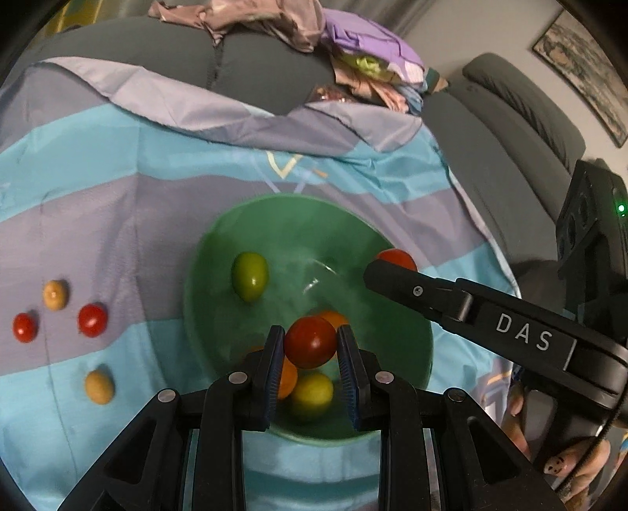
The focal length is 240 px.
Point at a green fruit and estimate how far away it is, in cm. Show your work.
Pixel: (249, 270)
Endpoints: (250, 252), (250, 302)
Apparent size = 302 − 252 = 50 px
Actual size ≈ 4.5 cm
Depth = focal length × actual size / apparent size = 240 × 4.5 / 50 = 21.6 cm
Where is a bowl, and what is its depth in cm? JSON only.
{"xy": [317, 249], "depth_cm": 26.2}
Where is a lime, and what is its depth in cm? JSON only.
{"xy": [313, 394], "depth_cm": 16.8}
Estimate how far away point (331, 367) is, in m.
0.223
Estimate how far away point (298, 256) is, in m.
0.262
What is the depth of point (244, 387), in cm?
7.2
